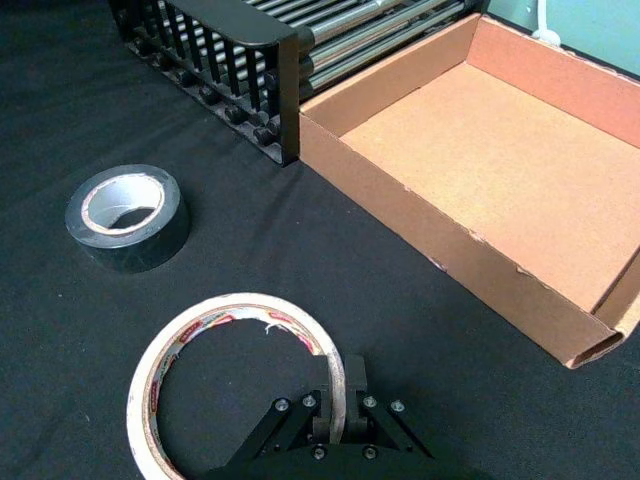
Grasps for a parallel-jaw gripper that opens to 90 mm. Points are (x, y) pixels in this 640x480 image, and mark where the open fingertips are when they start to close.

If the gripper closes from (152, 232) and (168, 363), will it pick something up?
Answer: No

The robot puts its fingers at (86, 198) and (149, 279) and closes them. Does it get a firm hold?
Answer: Yes

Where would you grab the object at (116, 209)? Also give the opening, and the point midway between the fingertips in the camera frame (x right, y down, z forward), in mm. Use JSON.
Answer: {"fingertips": [[61, 258], [201, 195]], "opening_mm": 82, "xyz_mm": [-106, -12, 223]}

